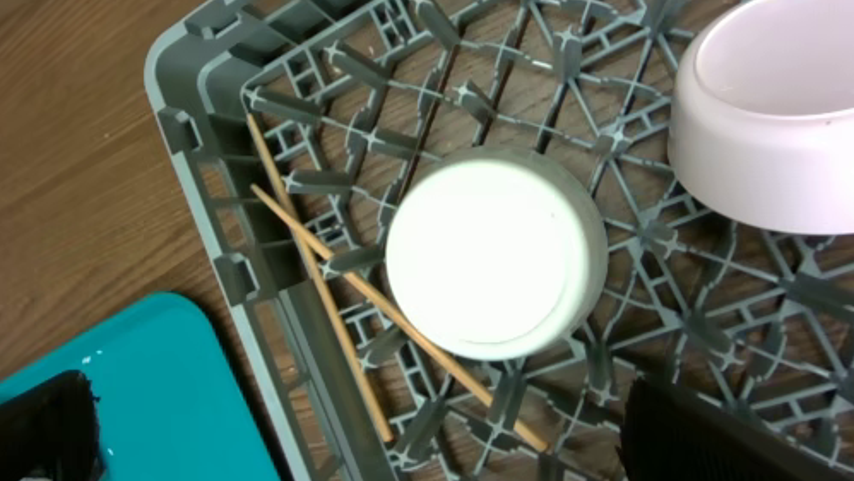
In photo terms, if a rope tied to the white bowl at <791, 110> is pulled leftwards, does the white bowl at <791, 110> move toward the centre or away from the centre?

toward the centre

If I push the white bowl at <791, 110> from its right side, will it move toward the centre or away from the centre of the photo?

toward the centre

